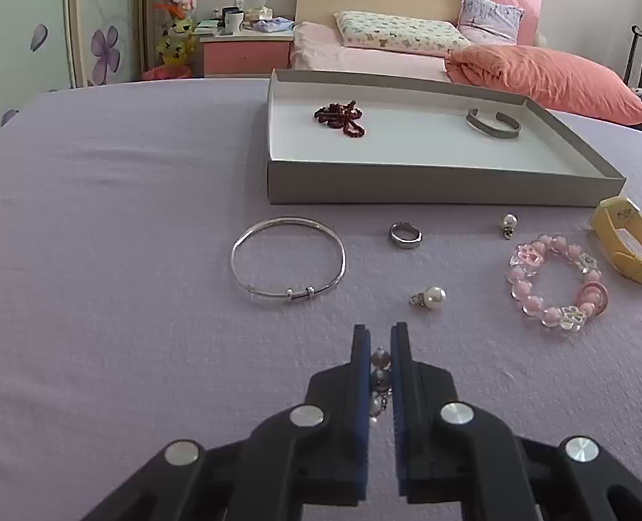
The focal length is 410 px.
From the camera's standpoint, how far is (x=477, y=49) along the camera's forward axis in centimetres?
127.7

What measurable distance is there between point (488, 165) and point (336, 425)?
1.105ft

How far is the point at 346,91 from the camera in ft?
1.388

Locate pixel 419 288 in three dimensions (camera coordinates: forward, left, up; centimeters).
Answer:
(23.2, -5.7, -1.7)

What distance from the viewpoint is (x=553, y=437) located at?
161 mm

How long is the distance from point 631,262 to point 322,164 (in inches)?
9.49

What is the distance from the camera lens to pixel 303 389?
0.595 feet

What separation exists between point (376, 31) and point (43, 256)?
1822 mm

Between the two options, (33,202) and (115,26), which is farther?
(115,26)

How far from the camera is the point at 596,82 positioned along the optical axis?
109.5 cm

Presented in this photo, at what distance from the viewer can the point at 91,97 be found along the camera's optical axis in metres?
0.422

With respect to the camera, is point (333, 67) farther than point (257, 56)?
No

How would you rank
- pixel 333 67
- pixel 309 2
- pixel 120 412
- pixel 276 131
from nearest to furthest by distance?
1. pixel 120 412
2. pixel 276 131
3. pixel 333 67
4. pixel 309 2

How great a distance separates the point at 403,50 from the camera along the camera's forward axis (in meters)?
1.695

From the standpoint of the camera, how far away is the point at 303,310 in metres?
0.216

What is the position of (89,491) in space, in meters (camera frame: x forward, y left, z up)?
(0.132, 0.103, -0.099)

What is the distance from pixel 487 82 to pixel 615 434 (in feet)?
4.415
